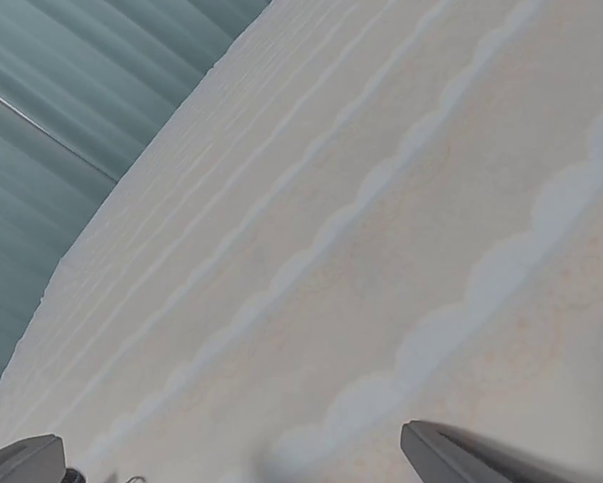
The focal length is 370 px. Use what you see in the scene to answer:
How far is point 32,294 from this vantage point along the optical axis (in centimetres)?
161.0

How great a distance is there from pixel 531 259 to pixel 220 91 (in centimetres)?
64.9

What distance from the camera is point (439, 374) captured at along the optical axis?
9.5 centimetres

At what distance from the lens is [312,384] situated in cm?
12.2

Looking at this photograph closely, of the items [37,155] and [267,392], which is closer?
[267,392]

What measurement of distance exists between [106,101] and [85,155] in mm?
259

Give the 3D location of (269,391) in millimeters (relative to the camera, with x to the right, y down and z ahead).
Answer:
(-11, 56, 133)

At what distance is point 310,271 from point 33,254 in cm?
190.0

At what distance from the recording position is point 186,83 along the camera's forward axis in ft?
4.64

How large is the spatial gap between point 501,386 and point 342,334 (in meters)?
0.06

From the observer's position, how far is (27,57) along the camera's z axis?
1.14m

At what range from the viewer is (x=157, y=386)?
191mm

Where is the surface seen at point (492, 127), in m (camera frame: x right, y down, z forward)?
(0.073, -0.042, 0.133)

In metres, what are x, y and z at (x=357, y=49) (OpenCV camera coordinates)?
(0.047, -0.147, 0.274)

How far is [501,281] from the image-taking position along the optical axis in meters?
0.10

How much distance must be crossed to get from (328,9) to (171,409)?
463 mm

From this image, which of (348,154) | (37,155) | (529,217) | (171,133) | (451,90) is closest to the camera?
(529,217)

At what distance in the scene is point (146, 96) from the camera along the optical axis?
1.39 metres

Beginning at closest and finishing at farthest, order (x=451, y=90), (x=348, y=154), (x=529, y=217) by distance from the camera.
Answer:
(x=529, y=217) → (x=451, y=90) → (x=348, y=154)

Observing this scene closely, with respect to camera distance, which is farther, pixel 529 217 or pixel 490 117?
pixel 490 117

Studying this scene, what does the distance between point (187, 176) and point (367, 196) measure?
0.31m

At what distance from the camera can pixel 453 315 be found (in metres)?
0.10

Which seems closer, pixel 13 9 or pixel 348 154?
pixel 348 154
